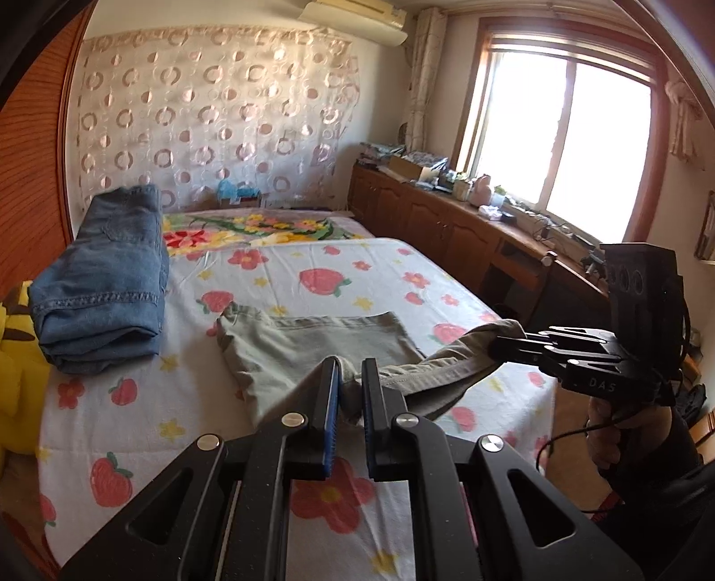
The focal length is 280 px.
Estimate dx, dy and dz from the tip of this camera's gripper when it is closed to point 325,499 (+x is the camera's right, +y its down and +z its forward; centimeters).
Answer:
(-1.9, 11.4, 3.5)

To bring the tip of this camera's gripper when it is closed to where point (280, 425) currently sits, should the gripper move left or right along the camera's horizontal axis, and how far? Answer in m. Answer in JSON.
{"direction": "left", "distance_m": 0.020}

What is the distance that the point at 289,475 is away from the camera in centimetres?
6.3

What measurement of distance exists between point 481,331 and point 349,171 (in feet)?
7.568

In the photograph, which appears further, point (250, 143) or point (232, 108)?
point (250, 143)

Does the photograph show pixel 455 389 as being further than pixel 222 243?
No

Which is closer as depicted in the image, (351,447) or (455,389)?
(455,389)

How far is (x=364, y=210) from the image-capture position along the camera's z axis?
2166 millimetres

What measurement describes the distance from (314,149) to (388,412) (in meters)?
2.229

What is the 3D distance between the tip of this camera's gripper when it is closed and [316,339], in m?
0.165

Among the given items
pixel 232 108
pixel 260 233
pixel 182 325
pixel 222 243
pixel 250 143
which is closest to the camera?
pixel 182 325

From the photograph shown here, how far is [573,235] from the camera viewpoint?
1148 mm

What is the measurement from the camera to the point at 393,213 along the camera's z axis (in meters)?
1.900

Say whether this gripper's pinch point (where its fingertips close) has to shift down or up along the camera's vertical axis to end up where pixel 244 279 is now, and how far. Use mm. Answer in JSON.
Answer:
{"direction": "up", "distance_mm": 65}

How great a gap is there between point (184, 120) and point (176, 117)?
6.5 cm

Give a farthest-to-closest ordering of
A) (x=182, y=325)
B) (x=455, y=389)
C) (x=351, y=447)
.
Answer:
(x=182, y=325)
(x=351, y=447)
(x=455, y=389)

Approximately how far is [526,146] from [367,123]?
129.7cm

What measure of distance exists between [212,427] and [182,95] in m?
2.035

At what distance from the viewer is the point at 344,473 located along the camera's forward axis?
0.619 feet

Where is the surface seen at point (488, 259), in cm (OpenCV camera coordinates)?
(72.7, -21.4, 132.8)

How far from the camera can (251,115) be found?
1.542m

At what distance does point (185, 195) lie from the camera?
162.2 cm

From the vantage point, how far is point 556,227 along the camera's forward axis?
4.026 ft

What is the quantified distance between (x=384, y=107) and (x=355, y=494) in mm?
2561

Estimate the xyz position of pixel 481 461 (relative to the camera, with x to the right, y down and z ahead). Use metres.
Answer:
(0.034, 0.042, 0.057)

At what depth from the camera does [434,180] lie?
1817mm

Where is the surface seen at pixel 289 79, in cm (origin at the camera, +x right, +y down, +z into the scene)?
(-44.6, -159.8, 148.3)
